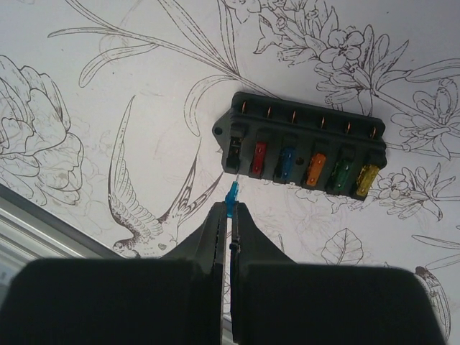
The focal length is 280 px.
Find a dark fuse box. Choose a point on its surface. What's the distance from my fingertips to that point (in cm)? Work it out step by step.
Where the fingertips would meet: at (221, 208), depth: about 14.9 cm
Dark fuse box: at (274, 139), depth: about 16.2 cm
Ahead = object depth - fingertip depth = 16.2 - 14.9 = 1.3 cm
Right of the fingertips: about 3.0 cm
Down from the fingertips: about -3.8 cm
Straight-line distance = sqrt(ahead^2 + right^2 + down^2) = sqrt(1.3^2 + 3.0^2 + (-3.8)^2) = 5.0 cm
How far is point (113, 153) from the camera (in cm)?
22.0
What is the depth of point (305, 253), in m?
0.24
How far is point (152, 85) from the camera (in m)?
0.19
